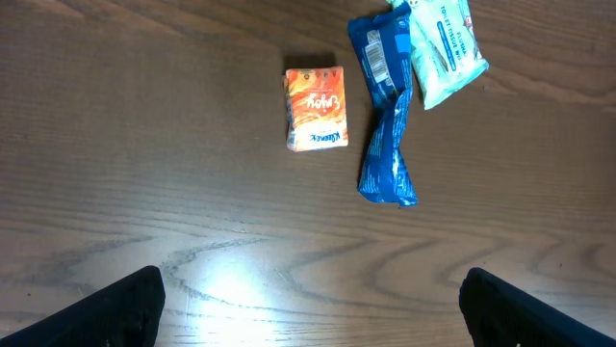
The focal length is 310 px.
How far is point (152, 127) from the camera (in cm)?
27.7
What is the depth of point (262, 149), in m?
0.30
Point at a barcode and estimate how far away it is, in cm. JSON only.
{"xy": [375, 54], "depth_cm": 29.1}
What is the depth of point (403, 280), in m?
0.36
